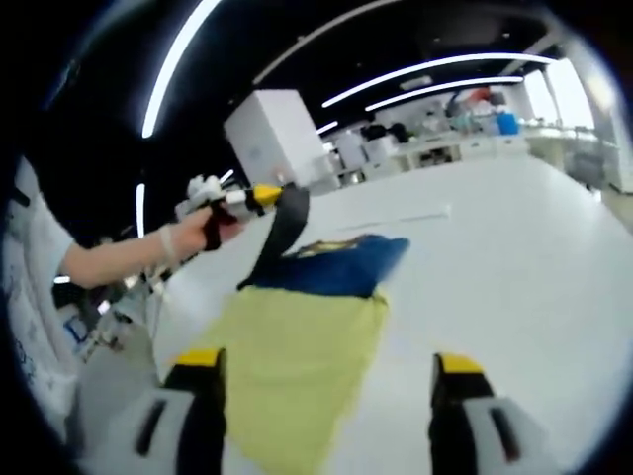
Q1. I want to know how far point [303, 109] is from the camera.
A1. 2968 mm

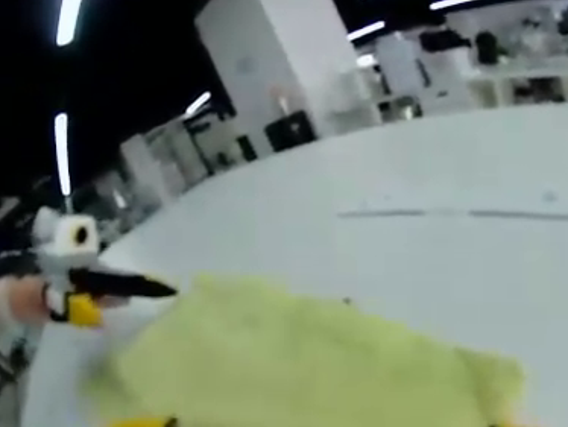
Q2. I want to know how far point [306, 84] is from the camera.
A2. 2727 mm

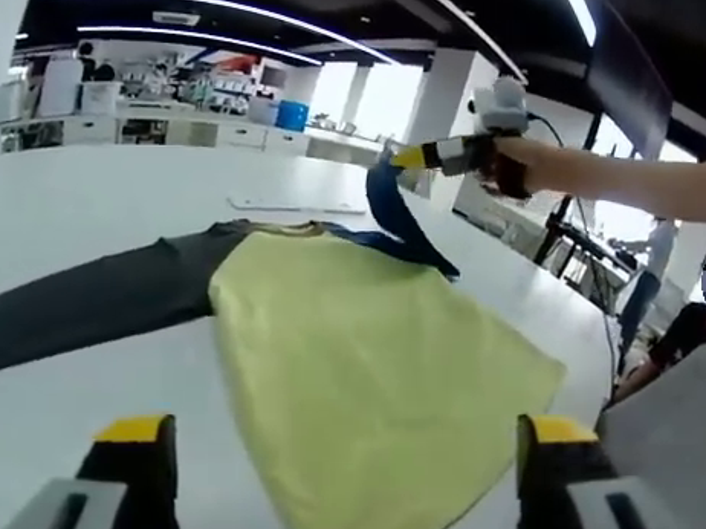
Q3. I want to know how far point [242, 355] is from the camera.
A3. 220 mm

